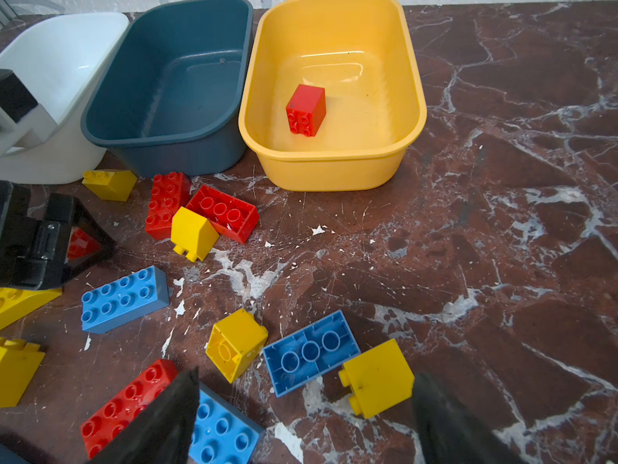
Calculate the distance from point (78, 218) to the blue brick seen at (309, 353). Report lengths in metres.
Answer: 0.206
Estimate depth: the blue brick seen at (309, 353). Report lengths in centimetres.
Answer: 19.2
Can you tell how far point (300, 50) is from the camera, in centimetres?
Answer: 36.2
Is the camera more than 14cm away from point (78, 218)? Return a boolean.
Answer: True
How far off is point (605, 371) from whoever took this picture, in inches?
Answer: 7.4
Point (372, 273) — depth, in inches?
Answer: 9.1
